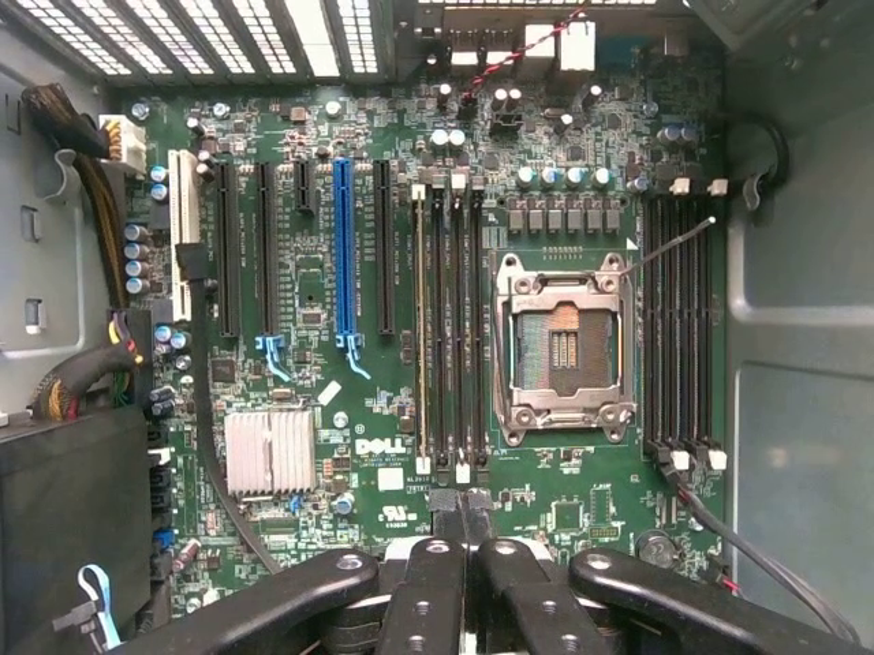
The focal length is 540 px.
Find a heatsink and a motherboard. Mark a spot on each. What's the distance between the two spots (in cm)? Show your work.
Heatsink: at (268, 444), depth ≈ 27.9 cm
Motherboard: at (434, 319), depth ≈ 28.5 cm
Gap in the image plane ≈ 10.8 cm
Depth gap = 28.5 − 27.9 = 0.6 cm
Total distance = √(gap in the image plane² + depth gap²) = √(10.8² + 0.6²) = 10.8 cm
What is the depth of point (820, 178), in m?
0.233
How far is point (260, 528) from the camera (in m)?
0.287
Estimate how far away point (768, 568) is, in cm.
22.3
